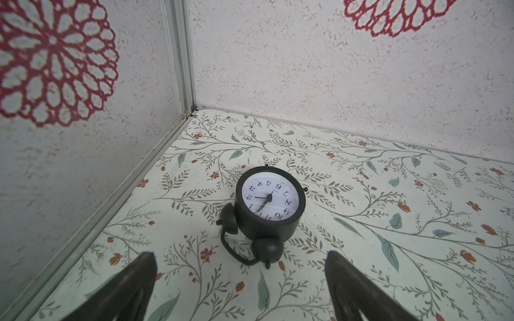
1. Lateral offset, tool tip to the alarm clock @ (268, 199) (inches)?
Probably 1.0 in right.
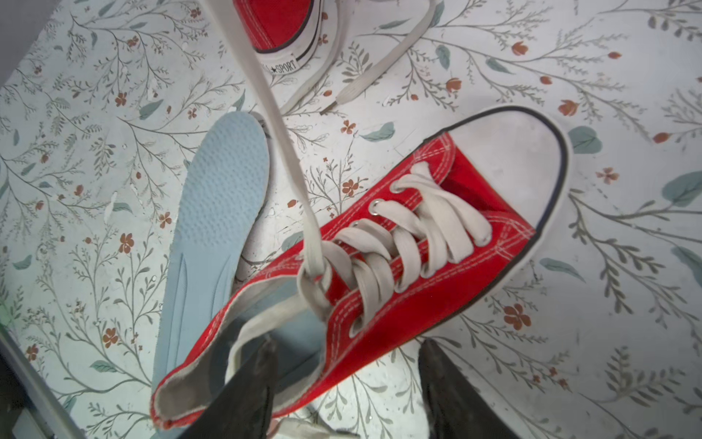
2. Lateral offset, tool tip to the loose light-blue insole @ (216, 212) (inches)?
Probably 4.4 in left.
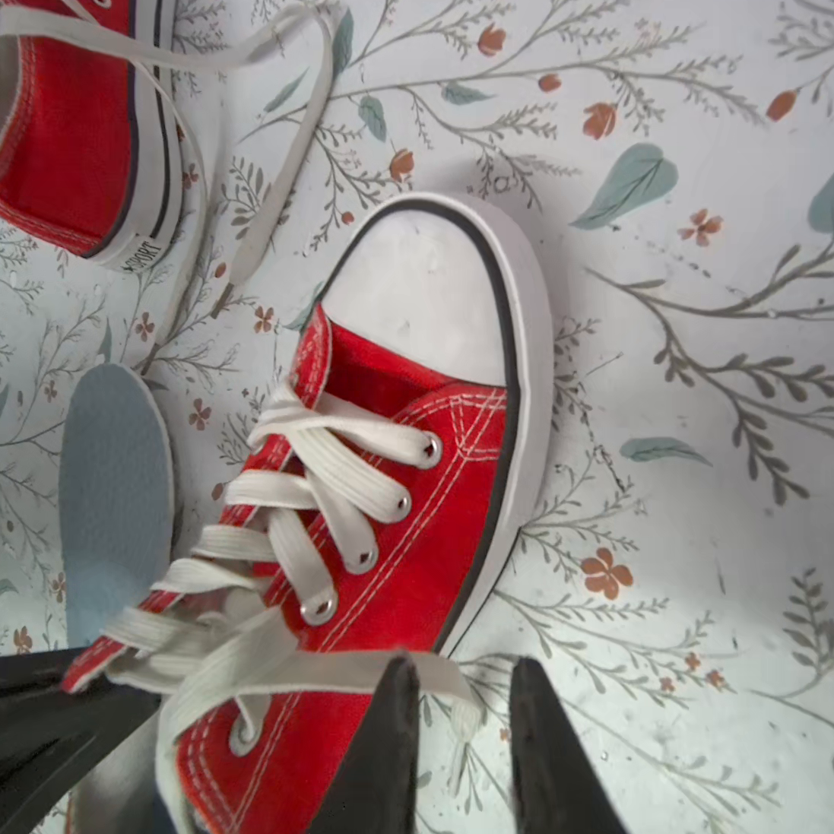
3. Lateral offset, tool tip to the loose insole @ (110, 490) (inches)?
Probably 7.0 in left.
